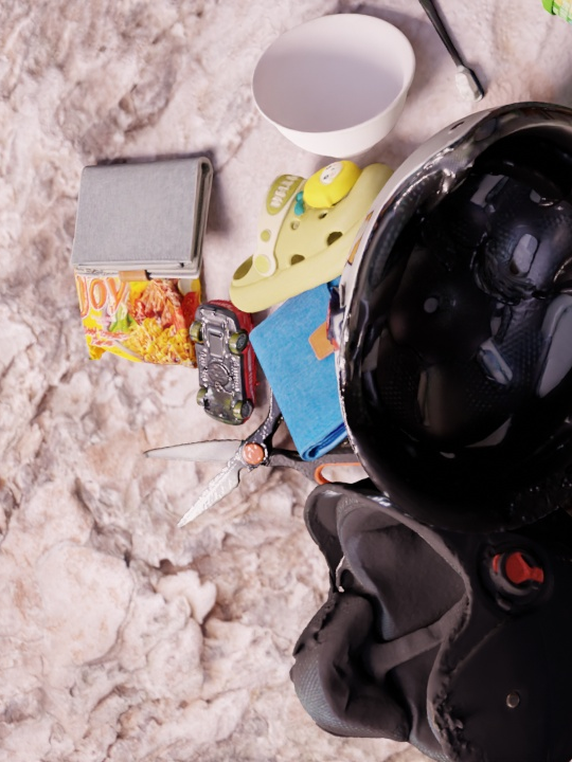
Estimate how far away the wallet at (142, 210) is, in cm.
84.1
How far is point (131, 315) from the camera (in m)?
0.865
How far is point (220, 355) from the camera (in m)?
0.841
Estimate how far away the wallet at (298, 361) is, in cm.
77.6
